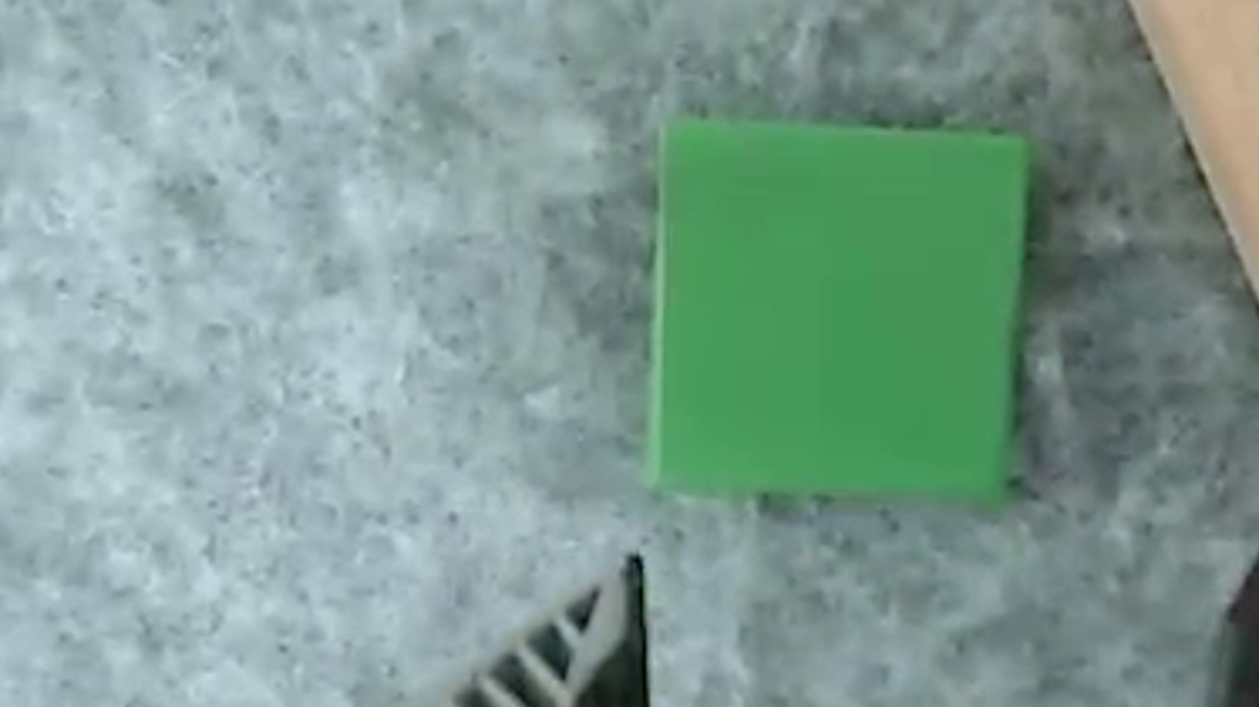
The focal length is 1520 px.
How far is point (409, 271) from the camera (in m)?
0.144
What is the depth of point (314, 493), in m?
0.148
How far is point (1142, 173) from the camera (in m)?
0.142
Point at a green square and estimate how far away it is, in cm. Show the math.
Location: (839, 311)
Edge pixels: (831, 498), (847, 124)
Size in the image = √((847 − 831)² + (498 − 124)²) = 374 px
Physical size ≈ 3.3 cm
Distance from the camera = focal length × physical size / size in the image = 1520 × 3.3 / 374 = 13.4 cm
